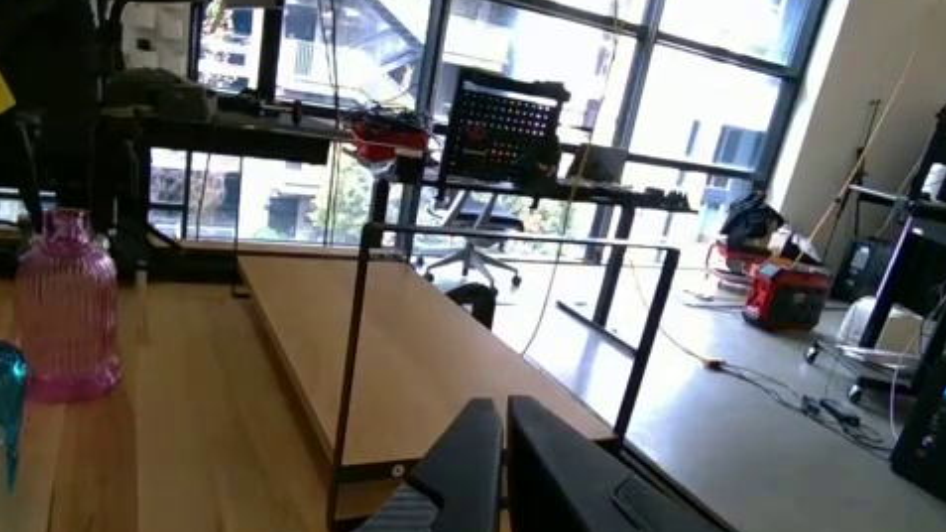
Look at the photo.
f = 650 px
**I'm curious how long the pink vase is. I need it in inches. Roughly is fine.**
5

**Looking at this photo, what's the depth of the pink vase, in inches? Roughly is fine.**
17

